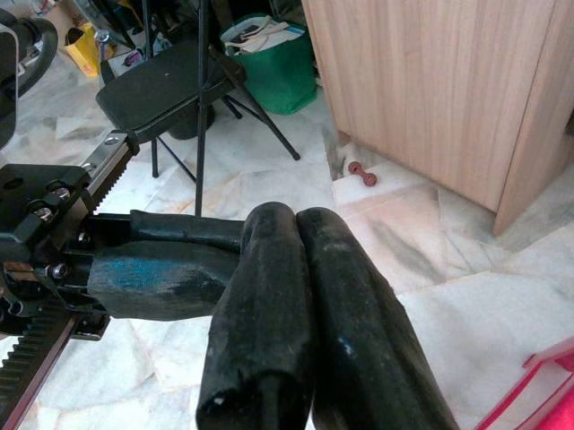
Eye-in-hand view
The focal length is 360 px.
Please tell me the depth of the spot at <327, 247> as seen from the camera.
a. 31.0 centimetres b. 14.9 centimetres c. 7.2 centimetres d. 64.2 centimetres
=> c
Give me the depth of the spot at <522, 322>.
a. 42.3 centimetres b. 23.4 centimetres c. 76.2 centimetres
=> c
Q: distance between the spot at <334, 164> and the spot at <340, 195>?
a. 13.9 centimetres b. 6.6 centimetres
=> a
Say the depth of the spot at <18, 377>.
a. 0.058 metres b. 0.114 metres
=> b
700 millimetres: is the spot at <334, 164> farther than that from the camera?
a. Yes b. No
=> a
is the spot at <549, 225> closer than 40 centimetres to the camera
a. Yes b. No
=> b
